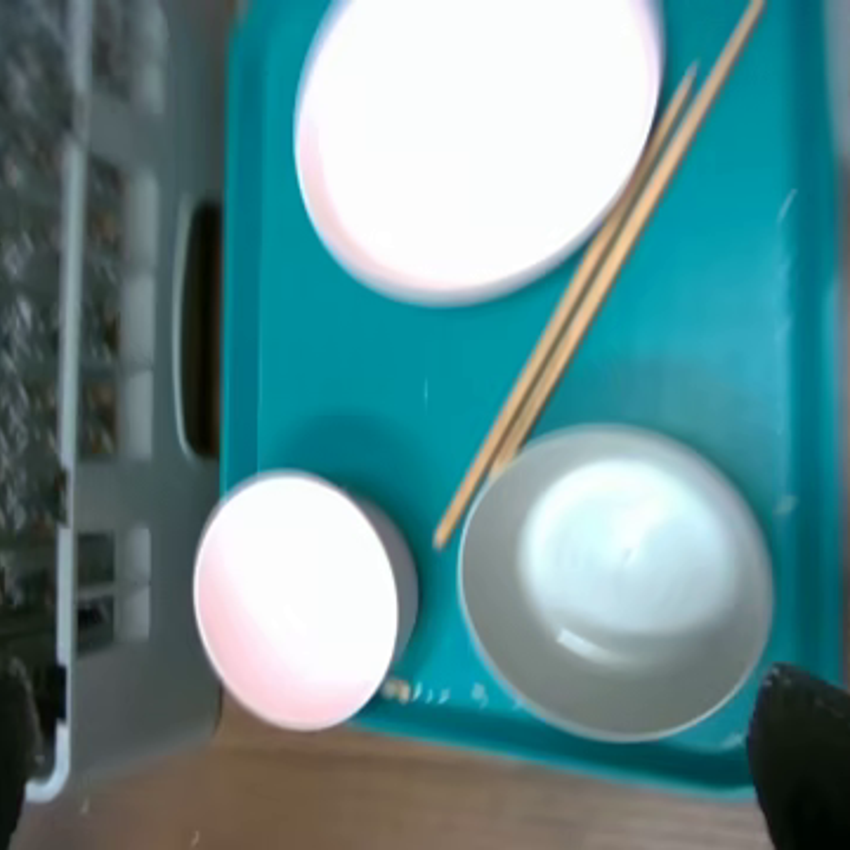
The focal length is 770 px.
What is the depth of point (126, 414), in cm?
40.8
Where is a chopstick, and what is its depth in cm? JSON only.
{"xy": [596, 275], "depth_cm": 35.0}
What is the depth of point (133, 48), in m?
0.40
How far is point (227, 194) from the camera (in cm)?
44.4
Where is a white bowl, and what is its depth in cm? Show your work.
Position in the image: (303, 558)
Edge pixels: (243, 703), (351, 498)
Size in pixels = √((351 − 243)² + (703 − 498)²) = 232 px
Real size ≈ 11.9 cm
Distance = focal length × real size ÷ size in pixels = 770 × 11.9 ÷ 232 = 39.5 cm
